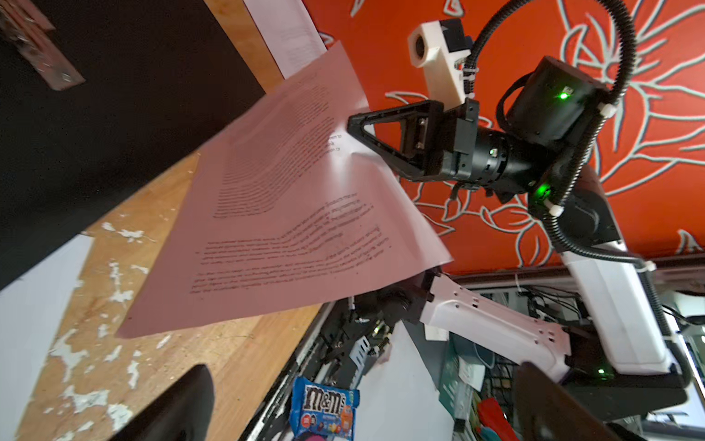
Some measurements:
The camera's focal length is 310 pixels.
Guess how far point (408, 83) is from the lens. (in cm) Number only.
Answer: 63.5
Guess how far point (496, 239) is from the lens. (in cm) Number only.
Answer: 73.9
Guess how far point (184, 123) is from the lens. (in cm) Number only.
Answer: 37.2
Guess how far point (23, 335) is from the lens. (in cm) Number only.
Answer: 25.0
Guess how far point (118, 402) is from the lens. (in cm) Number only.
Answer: 28.9
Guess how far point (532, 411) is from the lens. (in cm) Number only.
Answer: 8.5
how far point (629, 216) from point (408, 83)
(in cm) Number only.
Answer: 49.8
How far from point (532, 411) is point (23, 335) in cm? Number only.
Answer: 34.6
